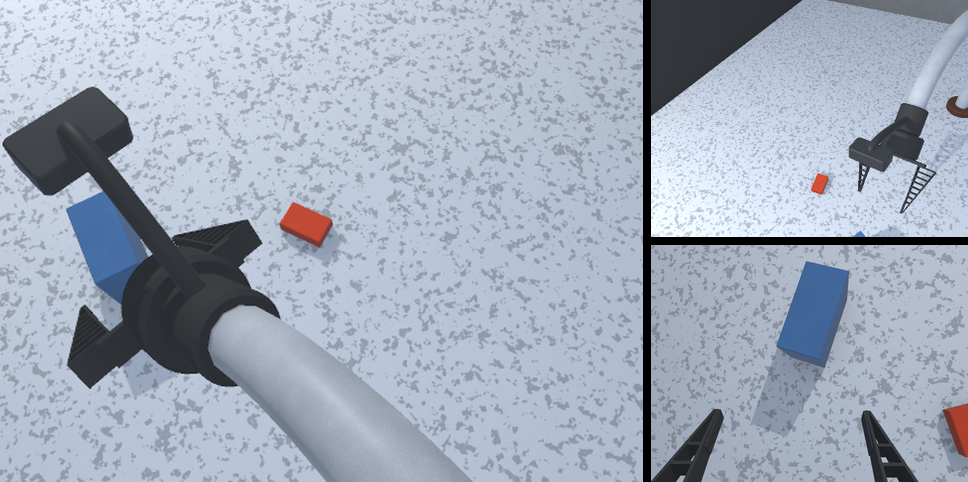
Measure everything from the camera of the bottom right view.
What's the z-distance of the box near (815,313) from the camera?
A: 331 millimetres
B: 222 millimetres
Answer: B
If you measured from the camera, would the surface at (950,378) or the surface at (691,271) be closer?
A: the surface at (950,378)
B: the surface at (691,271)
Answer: A
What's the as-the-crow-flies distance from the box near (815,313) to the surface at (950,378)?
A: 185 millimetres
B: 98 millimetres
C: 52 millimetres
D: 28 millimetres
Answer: A
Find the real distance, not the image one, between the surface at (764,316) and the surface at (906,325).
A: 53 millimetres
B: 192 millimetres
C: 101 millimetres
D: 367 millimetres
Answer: B
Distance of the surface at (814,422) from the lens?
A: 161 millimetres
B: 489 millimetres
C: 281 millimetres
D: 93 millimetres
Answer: C
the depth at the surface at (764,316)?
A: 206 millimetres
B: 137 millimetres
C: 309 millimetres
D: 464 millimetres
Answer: C
